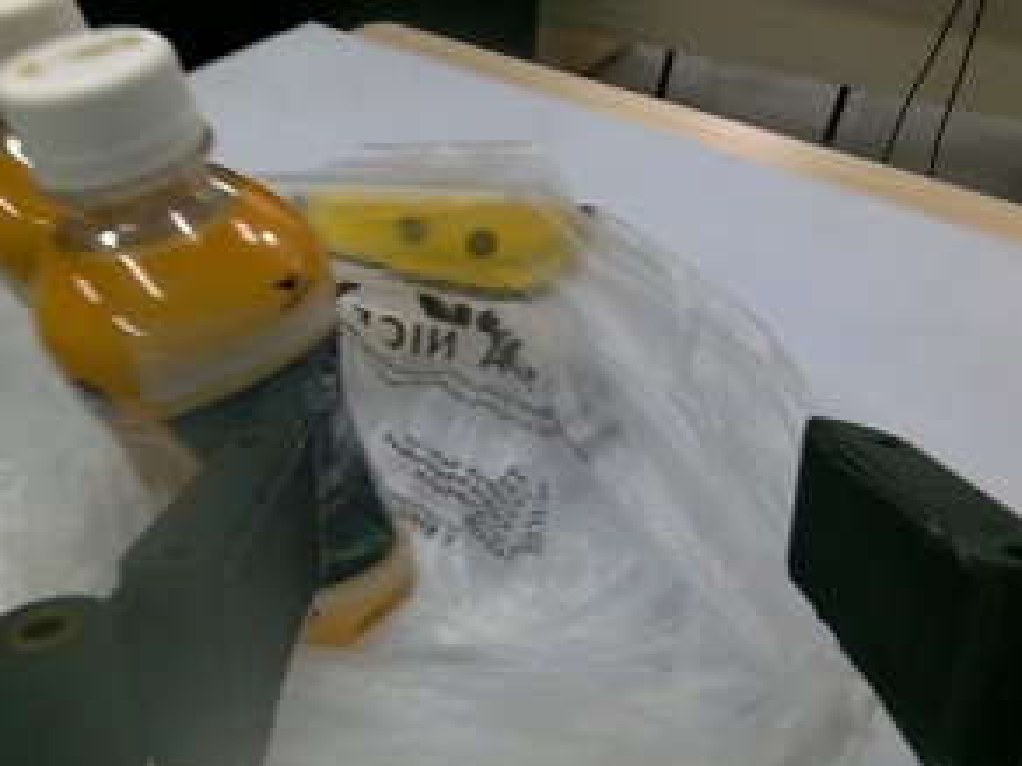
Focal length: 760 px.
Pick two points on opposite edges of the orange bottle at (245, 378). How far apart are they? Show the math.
Real size ≈ 15.4 cm
Opposite edges: (7, 64), (407, 591)
Apparent size = √((407 - 7)² + (591 - 64)²) = 662 px
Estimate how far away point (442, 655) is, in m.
0.21
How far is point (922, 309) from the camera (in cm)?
31.1
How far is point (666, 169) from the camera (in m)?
0.41
